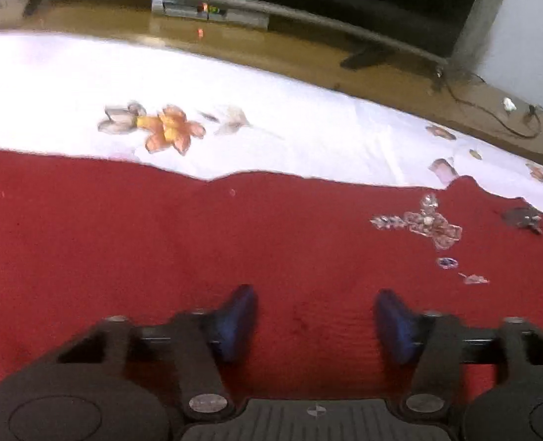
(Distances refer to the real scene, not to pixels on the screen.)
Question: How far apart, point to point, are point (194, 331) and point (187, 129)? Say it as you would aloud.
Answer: Fifteen centimetres

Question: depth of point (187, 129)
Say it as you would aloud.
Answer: Twenty-two centimetres

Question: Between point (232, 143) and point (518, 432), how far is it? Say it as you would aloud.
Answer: Twenty centimetres

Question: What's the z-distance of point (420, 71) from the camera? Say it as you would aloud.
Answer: Seventy-four centimetres

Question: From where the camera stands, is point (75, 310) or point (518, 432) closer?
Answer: Point (518, 432)

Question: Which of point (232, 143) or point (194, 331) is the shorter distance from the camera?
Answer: Point (194, 331)

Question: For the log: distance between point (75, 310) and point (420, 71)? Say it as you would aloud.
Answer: Eighty-two centimetres

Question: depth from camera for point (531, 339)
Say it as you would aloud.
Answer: Eight centimetres

